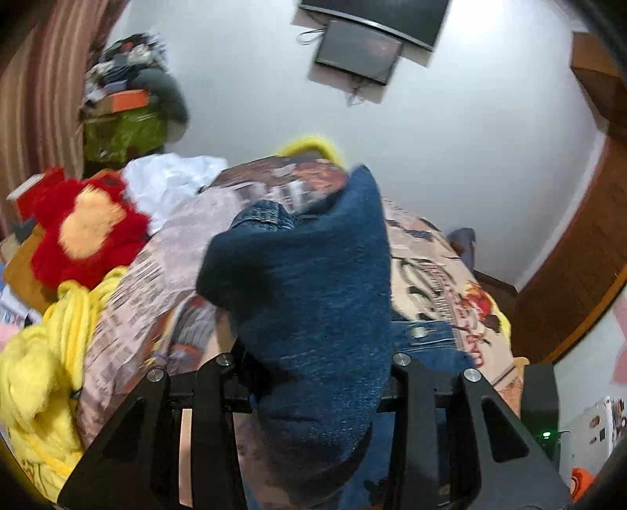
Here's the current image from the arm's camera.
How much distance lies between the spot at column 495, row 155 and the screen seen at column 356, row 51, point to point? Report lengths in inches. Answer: 41.7 inches
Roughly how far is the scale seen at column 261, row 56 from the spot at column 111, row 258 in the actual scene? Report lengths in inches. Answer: Not found
